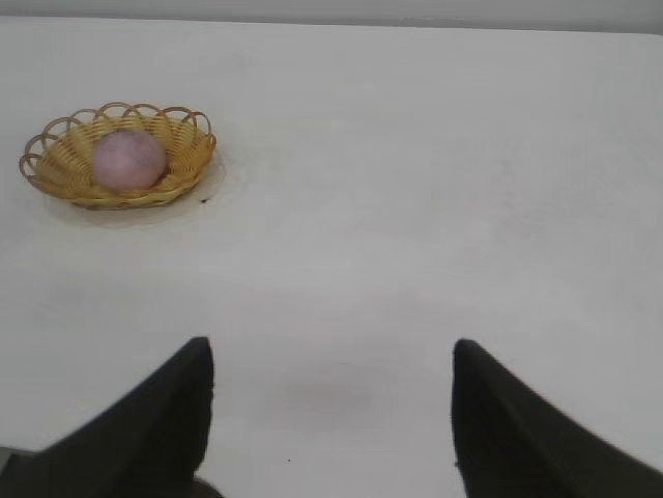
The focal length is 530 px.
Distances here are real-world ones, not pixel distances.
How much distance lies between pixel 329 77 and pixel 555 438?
1.839 ft

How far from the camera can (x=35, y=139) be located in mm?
494

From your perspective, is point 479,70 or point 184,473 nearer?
point 184,473

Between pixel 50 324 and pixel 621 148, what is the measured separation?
506mm

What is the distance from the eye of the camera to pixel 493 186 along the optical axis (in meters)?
0.471

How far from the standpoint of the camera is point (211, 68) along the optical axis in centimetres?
62.2

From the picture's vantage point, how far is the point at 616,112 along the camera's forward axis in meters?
0.532

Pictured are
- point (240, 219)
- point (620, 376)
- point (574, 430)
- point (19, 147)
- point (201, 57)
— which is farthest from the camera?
point (201, 57)

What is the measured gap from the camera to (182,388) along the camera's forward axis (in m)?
0.098

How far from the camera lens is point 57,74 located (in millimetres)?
627

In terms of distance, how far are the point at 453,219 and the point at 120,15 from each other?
56.2 centimetres

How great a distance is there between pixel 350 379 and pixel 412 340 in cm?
5.2

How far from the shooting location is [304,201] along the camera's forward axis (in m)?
0.468

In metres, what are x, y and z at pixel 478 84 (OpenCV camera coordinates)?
(0.155, -0.165, 0.576)

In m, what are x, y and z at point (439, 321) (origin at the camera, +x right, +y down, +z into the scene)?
(0.075, 0.060, 0.382)

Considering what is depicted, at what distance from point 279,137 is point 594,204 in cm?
29.4

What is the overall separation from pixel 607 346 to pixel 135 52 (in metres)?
0.596

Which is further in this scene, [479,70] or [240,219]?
[479,70]

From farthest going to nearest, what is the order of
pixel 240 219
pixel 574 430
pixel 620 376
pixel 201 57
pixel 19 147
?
pixel 201 57 > pixel 19 147 > pixel 240 219 > pixel 620 376 > pixel 574 430

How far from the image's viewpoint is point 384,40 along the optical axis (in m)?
0.648

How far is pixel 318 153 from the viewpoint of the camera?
51.1cm

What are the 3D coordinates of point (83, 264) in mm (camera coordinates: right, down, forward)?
(-203, 21, 432)
